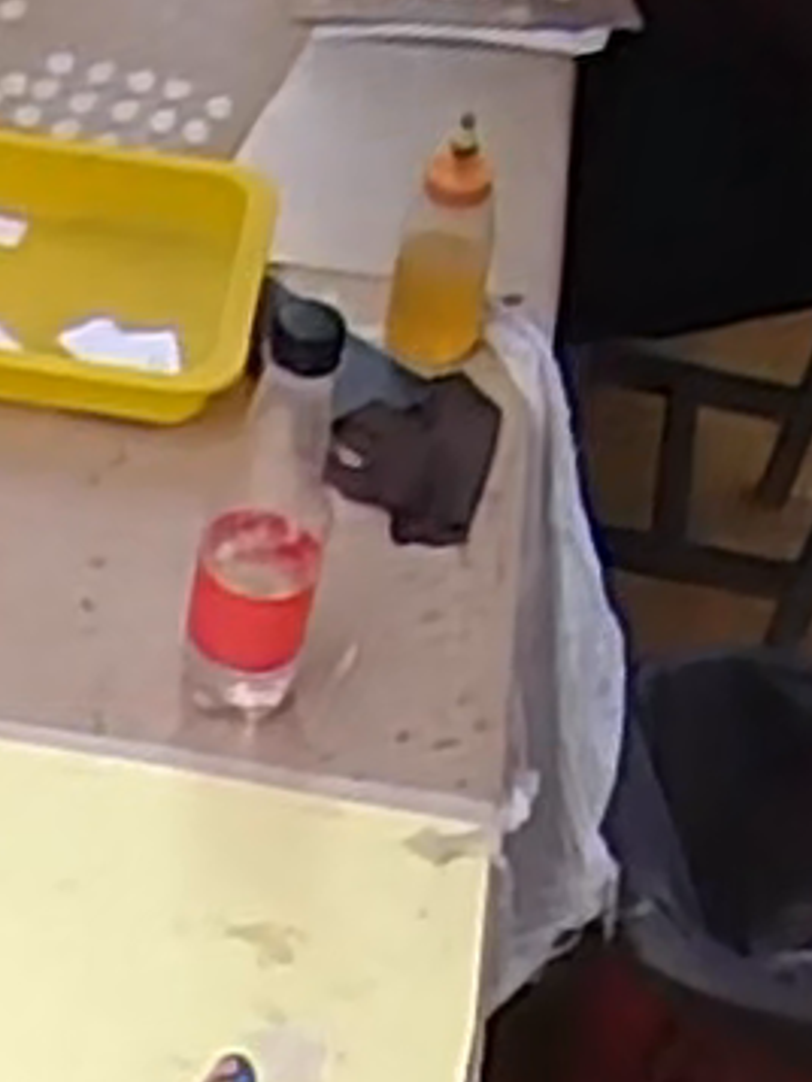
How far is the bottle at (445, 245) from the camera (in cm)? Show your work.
Edges: (466, 113), (429, 376)
True size ≈ 14.3 cm
Size in pixels = √((466 − 429)² + (376 − 113)²) = 266 px
Focal length ≈ 2130 px
Depth = focal length × true size ÷ size in pixels = 2130 × 14.3 ÷ 266 = 114.5 cm
